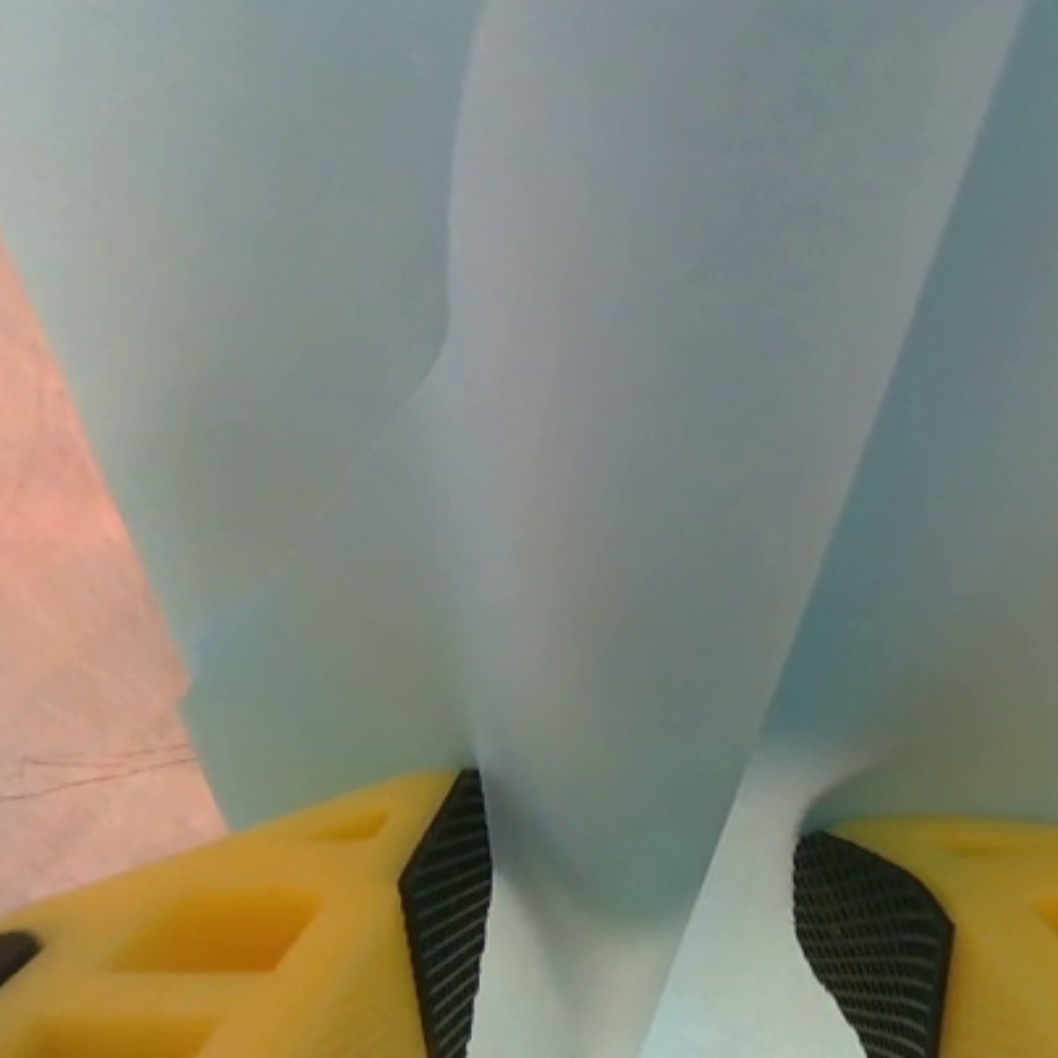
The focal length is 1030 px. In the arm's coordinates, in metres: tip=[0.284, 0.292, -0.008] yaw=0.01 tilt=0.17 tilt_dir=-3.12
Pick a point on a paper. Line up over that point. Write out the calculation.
Paper: at (501, 456)
Going straight down, the gripper lands at: (677, 821)
Offset right in the image ≈ -0.013 m
Offset up in the image ≈ 0.037 m
Image right, in the arm's axes = (cos(yaw), sin(yaw)) = (cos(0.01), sin(0.01)) = (1.000, 0.010)
Image up, in the arm's axes = (-sin(yaw), cos(yaw)) = (-0.010, 1.000)
Move = offset right · image right + offset up · image up = -0.013 · (1.000, 0.010) + 0.037 · (-0.010, 1.000) = (-0.013, 0.037) m
Target = tip + move = (0.284, 0.292) + (-0.013, 0.037) = (0.271, 0.329) m
Length of the move = √((-0.013)² + 0.037²) = 0.039 m
Lined up to begin with (within 0.02 m)? 0.039 ≥ 0.02, so no
